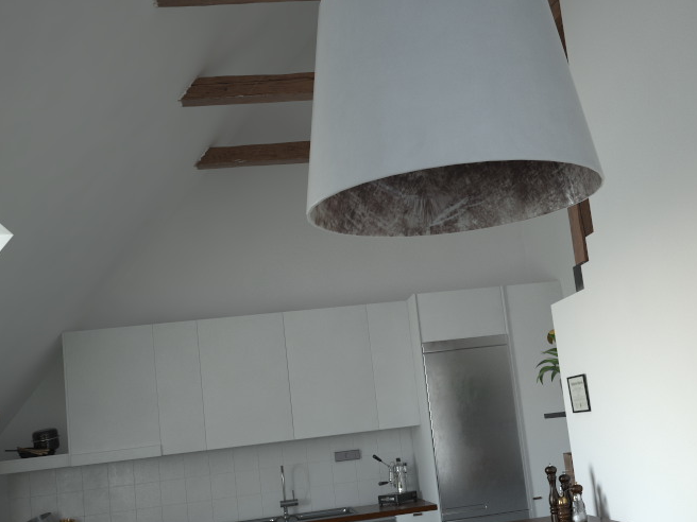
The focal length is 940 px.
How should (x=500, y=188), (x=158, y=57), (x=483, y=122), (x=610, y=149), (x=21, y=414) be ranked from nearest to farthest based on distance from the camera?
(x=483, y=122) → (x=500, y=188) → (x=610, y=149) → (x=158, y=57) → (x=21, y=414)

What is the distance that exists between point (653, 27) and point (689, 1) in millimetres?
286

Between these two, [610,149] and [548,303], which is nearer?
[610,149]

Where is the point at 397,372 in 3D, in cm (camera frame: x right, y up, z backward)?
(36, -81, -675)

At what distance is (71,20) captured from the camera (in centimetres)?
381

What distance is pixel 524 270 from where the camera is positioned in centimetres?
746

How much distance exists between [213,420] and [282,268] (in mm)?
1333

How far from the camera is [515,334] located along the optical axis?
6589mm

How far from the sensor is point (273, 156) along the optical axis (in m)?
7.00

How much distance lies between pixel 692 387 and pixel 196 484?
14.5 ft

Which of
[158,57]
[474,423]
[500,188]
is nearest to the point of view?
[500,188]

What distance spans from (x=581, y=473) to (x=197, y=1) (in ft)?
9.67

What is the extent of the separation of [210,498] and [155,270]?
1.74m

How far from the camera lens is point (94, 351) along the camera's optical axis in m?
6.60

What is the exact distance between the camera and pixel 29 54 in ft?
12.1

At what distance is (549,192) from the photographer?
2.40 metres

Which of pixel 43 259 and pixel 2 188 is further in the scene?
pixel 43 259

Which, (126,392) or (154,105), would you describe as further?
(126,392)

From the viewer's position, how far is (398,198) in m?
2.52

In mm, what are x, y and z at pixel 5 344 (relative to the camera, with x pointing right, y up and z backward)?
(-1996, -490, -5674)

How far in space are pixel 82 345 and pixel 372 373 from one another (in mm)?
2004

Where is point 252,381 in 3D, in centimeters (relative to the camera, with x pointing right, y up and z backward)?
(-67, -84, -665)

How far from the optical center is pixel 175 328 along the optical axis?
668 cm
